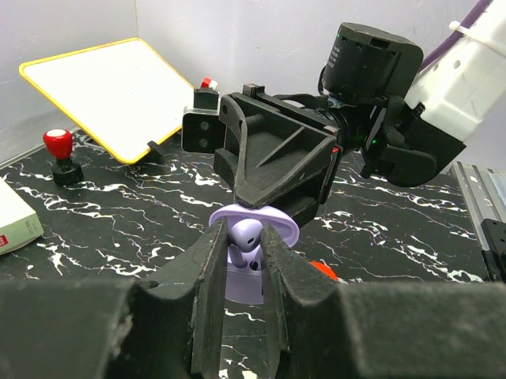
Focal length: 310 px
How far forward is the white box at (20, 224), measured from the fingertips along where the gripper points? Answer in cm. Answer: approximately 10.8 centimetres
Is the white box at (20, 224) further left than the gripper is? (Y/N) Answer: Y
